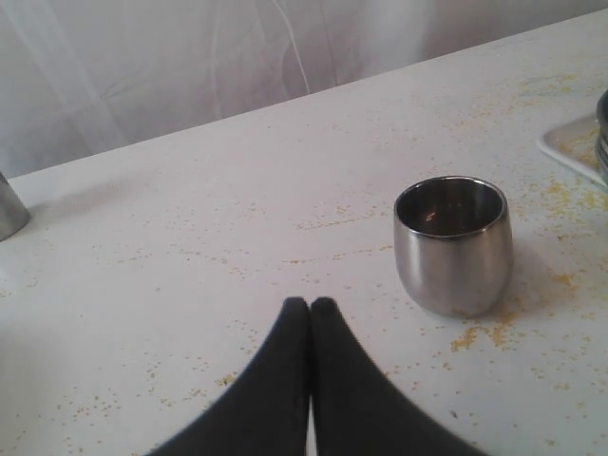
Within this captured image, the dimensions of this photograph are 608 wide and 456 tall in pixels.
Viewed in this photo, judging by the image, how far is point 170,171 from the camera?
60.7 centimetres

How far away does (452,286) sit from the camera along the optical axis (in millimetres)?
289

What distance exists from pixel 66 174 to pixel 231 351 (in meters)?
0.48

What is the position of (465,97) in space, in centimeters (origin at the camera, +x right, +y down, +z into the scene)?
(20.2, -13.6, 58.2)

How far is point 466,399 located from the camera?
267mm

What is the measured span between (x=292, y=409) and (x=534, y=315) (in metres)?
0.28

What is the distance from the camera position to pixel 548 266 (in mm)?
331

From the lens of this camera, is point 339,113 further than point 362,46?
No

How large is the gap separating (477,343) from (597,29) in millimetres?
586

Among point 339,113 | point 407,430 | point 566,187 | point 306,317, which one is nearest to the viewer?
point 407,430

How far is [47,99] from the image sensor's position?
2.510 feet

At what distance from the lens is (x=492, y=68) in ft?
2.08

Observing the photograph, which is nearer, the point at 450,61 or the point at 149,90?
the point at 450,61

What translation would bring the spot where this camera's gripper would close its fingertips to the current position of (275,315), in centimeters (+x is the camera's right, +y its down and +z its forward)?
(-2.2, 5.0, 23.2)

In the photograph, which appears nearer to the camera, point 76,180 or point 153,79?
point 76,180

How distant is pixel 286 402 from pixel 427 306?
25.5cm

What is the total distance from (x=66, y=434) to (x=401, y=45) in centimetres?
69.4

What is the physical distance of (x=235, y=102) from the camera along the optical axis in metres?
0.80

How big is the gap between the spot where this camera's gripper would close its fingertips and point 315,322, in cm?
2.1

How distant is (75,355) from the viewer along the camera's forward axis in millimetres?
370

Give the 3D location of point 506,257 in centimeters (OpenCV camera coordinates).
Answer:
(12.6, 3.1, 29.1)

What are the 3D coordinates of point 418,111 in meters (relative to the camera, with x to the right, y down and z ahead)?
(0.143, -0.118, 0.580)

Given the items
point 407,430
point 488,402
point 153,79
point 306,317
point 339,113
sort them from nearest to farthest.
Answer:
point 407,430 → point 306,317 → point 488,402 → point 339,113 → point 153,79

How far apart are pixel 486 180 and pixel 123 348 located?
34.1cm

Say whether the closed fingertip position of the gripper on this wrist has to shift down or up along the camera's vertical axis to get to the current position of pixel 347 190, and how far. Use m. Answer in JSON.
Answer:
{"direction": "up", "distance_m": 0.049}

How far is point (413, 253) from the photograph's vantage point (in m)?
0.29

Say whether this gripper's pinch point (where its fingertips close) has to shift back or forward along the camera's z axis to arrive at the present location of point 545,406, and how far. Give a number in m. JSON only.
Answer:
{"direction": "forward", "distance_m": 0.134}
